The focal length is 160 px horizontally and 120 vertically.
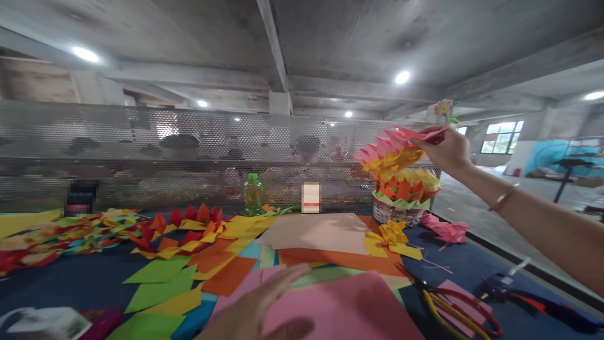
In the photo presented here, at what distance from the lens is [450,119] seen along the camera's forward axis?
562 mm

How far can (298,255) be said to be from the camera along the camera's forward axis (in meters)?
0.383

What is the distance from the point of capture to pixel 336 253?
38.2 cm

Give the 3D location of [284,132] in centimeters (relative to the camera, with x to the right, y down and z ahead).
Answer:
(-48.0, -140.0, 456.5)

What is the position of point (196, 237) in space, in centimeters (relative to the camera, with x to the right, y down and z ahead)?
(-26.5, 22.8, 44.2)

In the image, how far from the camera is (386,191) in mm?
472

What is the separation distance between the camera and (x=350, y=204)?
71.0cm

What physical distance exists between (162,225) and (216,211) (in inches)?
5.32

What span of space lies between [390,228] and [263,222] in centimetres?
41.2

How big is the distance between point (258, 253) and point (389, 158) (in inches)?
17.19

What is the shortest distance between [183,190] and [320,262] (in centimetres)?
82.0

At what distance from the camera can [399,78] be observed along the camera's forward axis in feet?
11.256

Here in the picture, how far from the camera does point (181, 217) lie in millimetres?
551

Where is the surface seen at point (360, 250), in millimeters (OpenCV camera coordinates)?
(151, 275, 392)

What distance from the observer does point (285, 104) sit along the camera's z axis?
4135 mm

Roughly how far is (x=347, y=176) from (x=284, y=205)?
991mm

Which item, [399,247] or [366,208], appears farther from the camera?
[366,208]

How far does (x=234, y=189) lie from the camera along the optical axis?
82.0 cm

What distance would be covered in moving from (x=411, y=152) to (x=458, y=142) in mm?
86
